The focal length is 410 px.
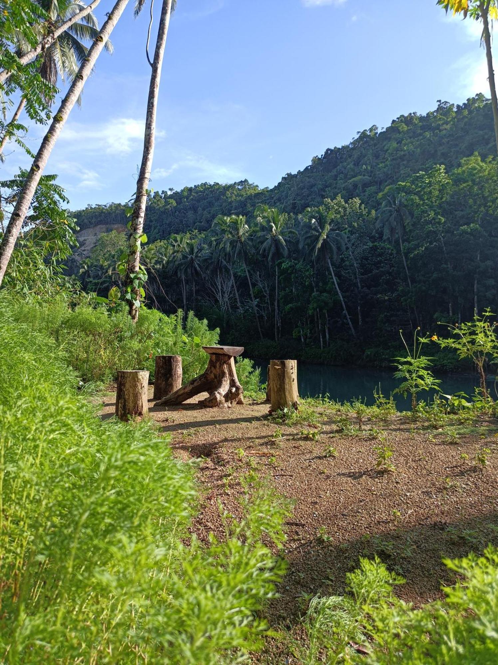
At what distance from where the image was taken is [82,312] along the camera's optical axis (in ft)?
21.3

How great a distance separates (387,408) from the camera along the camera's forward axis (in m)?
5.26

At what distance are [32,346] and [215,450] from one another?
6.06 ft

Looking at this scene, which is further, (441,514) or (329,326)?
(329,326)

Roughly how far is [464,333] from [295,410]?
2.60m

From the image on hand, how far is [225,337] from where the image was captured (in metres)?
39.9

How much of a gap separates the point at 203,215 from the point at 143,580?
2342 inches

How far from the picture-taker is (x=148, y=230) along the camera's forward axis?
63.2 metres

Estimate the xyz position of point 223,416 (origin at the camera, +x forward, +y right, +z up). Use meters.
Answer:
(5.33, -0.33, -1.08)

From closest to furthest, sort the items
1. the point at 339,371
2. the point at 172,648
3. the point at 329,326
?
1. the point at 172,648
2. the point at 339,371
3. the point at 329,326

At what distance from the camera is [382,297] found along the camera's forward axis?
3228 cm

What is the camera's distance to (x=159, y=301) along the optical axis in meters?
43.0

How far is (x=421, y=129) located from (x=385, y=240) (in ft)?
55.9

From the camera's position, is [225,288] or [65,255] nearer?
[65,255]

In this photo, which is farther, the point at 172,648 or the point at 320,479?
the point at 320,479

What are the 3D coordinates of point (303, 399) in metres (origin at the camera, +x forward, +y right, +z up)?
(6.87, 0.90, -1.11)

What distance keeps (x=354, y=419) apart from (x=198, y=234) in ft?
158

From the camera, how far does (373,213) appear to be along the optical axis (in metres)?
38.3

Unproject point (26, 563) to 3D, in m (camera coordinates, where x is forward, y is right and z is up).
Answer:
(1.03, -0.55, -0.57)

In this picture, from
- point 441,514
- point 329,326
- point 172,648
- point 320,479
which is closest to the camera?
point 172,648

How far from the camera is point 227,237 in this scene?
37.5 m

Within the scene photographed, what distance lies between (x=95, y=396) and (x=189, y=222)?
55.6 meters

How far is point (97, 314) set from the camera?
663 centimetres
